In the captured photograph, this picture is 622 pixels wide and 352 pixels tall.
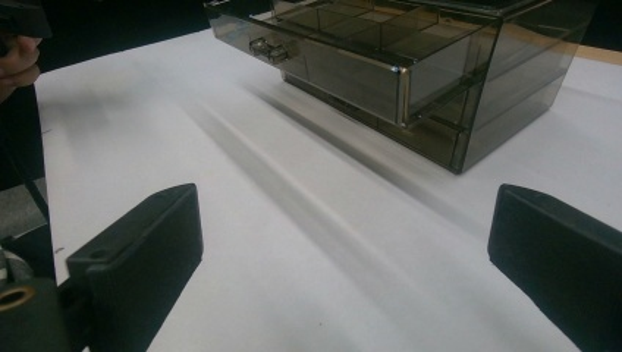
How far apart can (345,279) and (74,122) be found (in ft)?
1.135

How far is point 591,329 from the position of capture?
6.5 cm

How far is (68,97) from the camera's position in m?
0.397

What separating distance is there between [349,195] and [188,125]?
0.617ft

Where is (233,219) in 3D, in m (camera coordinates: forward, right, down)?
(0.214, -0.051, 0.029)

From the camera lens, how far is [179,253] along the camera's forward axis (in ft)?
0.251

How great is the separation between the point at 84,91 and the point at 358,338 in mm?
445

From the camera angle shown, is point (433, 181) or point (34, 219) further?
point (34, 219)

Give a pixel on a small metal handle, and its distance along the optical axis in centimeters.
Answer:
(267, 49), 21.4 centimeters

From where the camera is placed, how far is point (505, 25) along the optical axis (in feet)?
0.534

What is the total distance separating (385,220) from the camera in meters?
0.200

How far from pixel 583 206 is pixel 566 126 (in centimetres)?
9.3

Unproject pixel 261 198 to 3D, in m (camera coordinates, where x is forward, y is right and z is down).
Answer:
(0.227, -0.035, 0.016)

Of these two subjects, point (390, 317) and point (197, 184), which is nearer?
point (390, 317)

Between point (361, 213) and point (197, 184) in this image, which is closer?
point (361, 213)

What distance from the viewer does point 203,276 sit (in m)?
0.183

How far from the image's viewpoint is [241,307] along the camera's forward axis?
0.166 meters

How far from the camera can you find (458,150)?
0.700 ft
